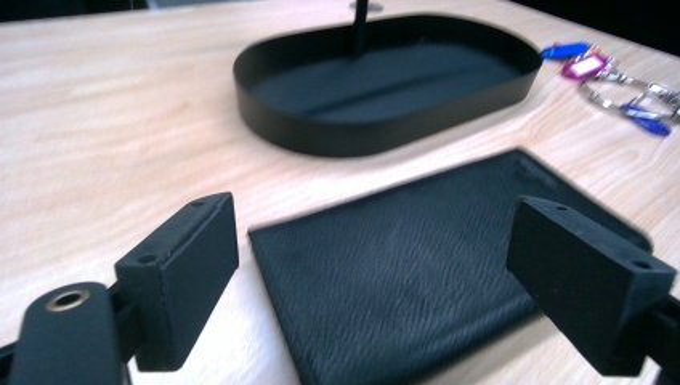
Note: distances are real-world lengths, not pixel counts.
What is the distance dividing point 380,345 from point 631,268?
0.097 metres

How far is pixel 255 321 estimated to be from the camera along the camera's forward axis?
0.497 ft

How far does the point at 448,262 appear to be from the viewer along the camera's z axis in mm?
170

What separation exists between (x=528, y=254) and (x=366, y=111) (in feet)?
0.705

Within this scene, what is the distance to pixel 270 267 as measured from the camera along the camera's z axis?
162 mm

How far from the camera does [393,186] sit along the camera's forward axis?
207 millimetres

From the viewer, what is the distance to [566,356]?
151mm

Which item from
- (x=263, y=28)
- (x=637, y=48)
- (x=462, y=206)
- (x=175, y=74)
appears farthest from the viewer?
(x=637, y=48)

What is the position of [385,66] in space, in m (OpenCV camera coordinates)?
(0.045, -0.127, 0.349)

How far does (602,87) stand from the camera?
357mm

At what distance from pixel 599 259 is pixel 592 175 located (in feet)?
0.731

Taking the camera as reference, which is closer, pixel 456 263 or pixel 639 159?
pixel 456 263

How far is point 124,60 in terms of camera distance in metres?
0.320

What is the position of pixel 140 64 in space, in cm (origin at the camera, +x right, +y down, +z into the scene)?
(-18.3, -11.7, 31.5)

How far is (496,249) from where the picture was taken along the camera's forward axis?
0.580 feet

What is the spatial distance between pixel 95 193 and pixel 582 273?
0.751ft

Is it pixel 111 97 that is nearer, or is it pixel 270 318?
pixel 270 318
